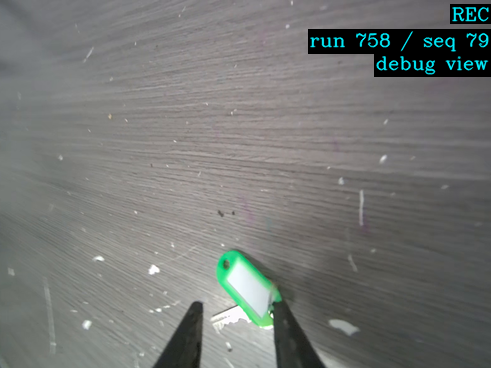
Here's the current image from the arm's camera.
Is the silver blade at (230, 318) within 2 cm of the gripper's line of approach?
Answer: No.
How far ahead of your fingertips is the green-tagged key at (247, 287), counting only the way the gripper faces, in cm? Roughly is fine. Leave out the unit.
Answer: 3
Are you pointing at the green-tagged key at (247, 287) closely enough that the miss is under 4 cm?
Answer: Yes.
